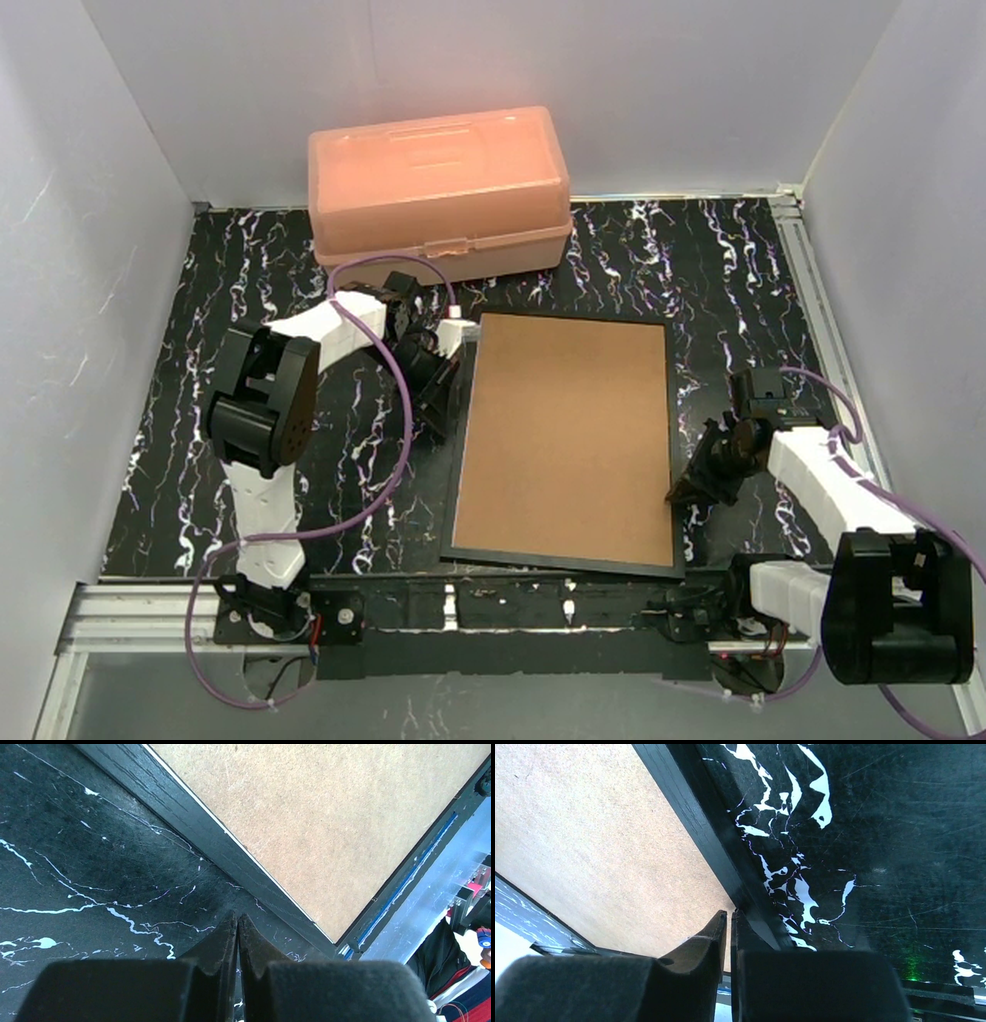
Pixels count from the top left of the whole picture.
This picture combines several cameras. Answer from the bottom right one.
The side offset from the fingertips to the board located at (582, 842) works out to 10 centimetres to the left.
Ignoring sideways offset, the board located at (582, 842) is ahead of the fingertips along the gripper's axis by 5 centimetres.
